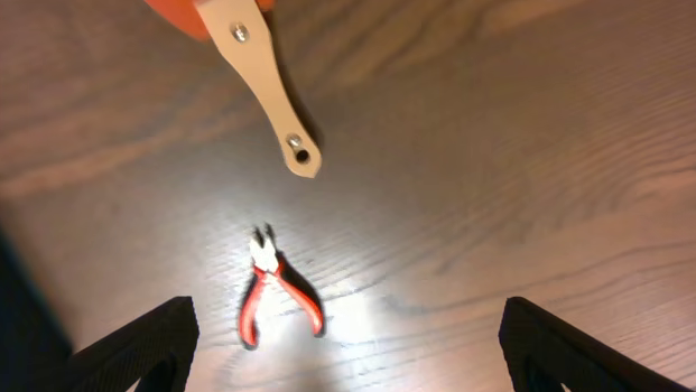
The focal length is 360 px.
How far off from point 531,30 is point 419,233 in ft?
0.565

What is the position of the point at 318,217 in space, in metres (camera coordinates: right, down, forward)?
(-0.023, 0.017, 0.286)

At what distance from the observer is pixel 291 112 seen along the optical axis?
0.791ft

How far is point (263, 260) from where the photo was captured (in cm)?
28.2

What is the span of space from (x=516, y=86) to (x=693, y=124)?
0.166 m

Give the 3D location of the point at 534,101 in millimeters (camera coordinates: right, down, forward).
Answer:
(142, -73, 277)

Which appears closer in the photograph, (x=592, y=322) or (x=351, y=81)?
(x=351, y=81)

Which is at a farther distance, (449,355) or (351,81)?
(449,355)

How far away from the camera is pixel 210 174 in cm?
26.4

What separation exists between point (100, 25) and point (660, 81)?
16.00 inches

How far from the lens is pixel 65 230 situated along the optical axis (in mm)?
265

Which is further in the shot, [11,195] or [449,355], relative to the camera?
[449,355]

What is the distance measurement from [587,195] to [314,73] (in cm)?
25.2

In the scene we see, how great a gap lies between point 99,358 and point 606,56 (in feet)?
1.133

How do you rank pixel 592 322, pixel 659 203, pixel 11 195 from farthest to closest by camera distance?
pixel 592 322 > pixel 659 203 > pixel 11 195

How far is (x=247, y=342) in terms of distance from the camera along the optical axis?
30.5 cm

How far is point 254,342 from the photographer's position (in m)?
0.312

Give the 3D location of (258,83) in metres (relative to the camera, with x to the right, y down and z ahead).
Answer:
(-0.058, -0.072, 0.233)

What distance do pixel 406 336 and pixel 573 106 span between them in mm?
241

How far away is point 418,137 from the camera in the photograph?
0.275m

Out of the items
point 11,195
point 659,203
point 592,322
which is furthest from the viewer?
point 592,322

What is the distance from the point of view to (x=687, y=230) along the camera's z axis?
0.338 meters

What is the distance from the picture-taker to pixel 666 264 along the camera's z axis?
1.146 feet
